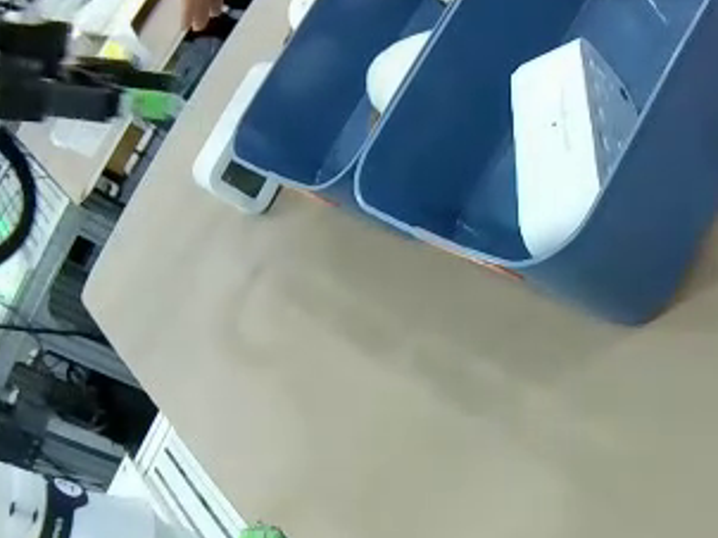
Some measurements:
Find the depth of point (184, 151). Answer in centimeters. 103.5 centimeters.
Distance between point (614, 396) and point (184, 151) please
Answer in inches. 28.6 inches.
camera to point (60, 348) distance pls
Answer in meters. 1.929 meters.
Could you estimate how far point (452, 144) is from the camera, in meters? 0.558 meters.
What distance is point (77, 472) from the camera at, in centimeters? 215.9 centimeters.
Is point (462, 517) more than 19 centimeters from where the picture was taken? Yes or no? Yes.
